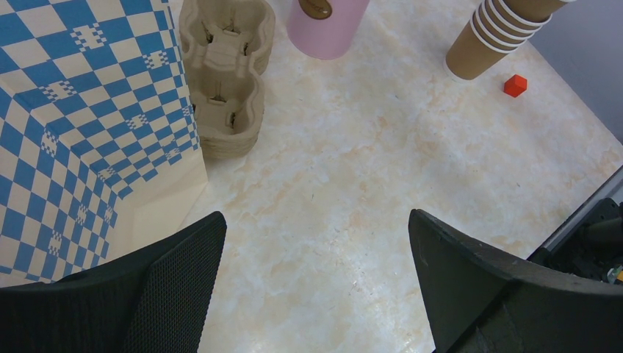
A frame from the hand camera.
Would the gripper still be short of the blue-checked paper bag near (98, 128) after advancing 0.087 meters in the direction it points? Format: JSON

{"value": false}

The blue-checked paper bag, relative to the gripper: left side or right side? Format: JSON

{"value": "left"}

